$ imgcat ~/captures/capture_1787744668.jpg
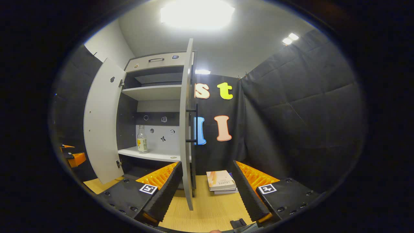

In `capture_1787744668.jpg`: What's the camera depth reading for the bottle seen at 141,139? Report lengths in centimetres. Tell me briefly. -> Roughly 50.1 centimetres.
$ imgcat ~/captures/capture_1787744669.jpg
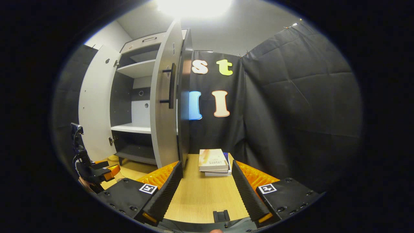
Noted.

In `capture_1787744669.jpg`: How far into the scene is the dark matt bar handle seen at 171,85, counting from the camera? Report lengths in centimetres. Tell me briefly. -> About 24.4 centimetres from the camera.
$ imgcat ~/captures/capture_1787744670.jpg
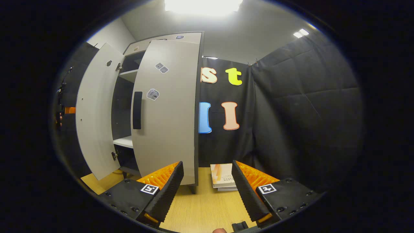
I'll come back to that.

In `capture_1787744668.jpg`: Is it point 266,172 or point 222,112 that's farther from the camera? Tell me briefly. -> My answer is point 222,112.
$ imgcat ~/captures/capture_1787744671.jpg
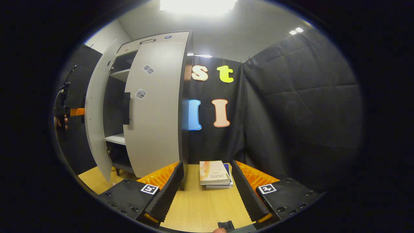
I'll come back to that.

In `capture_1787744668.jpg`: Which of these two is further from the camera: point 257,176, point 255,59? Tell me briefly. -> Point 255,59 is the farther one.
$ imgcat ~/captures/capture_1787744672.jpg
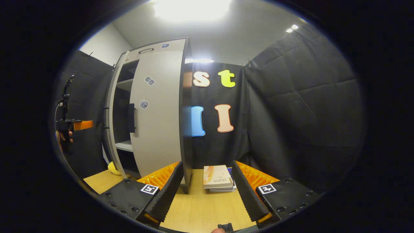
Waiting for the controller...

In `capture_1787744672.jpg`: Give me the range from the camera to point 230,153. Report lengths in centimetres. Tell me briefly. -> 95.6 centimetres, roughly.
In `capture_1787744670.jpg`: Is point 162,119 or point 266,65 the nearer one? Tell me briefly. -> The closer one is point 162,119.
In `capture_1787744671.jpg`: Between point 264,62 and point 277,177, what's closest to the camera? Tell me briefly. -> Point 277,177.
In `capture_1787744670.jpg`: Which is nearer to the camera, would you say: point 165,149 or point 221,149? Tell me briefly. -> The nearer one is point 165,149.
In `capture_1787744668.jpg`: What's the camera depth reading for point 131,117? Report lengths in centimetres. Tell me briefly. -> Estimated at 63.0 centimetres.
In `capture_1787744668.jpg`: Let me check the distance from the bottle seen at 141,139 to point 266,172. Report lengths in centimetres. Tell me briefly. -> 104.4 centimetres or so.
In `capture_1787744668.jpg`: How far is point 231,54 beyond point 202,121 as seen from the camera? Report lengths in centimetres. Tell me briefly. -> 44.7 centimetres, approximately.
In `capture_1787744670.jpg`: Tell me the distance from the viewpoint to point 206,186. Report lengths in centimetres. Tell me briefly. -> Point 206,186 sits about 52.1 centimetres away.
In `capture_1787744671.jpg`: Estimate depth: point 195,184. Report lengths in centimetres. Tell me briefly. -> It's about 53.0 centimetres away.
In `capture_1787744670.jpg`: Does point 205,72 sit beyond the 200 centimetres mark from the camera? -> No.
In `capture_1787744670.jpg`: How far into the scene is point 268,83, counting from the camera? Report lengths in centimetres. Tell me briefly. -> It's about 80.6 centimetres away.
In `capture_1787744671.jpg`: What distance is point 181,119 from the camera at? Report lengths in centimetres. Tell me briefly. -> Roughly 41.4 centimetres.
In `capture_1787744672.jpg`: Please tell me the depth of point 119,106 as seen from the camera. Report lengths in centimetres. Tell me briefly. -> Point 119,106 sits about 52.1 centimetres away.
